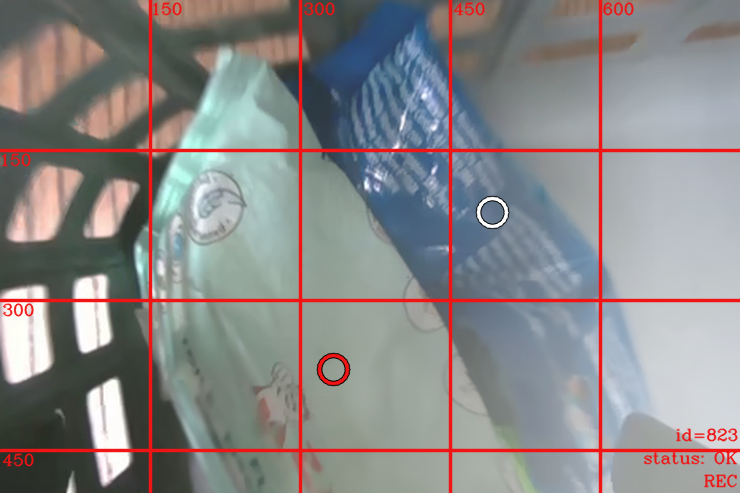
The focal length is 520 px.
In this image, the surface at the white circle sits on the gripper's right.
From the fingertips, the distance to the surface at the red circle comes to 14mm.
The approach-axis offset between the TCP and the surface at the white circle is 27mm.
